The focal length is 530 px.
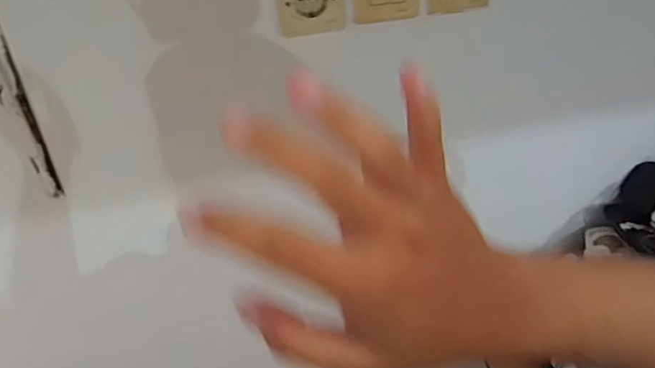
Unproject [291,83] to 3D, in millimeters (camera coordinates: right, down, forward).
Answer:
(-42, -121, 622)

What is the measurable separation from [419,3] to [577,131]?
0.456 metres

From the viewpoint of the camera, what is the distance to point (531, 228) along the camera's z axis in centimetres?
103.4

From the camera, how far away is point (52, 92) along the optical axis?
23.89 inches

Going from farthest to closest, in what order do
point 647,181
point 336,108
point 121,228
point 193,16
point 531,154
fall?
point 531,154
point 647,181
point 121,228
point 193,16
point 336,108

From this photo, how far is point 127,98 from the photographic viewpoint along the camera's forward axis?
0.620 meters

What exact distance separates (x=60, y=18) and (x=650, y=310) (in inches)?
23.16

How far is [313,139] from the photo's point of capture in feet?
0.609

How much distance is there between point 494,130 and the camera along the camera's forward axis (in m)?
0.989

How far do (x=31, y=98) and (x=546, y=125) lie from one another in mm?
796

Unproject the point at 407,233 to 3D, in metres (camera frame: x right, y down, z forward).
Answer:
(0.030, 0.018, 0.201)

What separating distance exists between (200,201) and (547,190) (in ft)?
3.000

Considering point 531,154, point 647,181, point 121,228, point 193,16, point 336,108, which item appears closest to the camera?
point 336,108

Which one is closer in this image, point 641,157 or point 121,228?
point 121,228

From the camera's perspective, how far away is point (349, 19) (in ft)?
1.974

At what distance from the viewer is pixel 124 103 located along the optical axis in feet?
2.041

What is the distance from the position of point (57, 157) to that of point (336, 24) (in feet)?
1.242

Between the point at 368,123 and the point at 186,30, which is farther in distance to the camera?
the point at 186,30

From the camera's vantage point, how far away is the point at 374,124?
192mm

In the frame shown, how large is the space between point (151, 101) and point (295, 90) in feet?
0.558

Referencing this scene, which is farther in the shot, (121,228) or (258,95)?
(121,228)

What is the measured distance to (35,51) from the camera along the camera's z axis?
0.577 meters

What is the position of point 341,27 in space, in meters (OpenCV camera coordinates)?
(0.016, -0.183, 0.606)
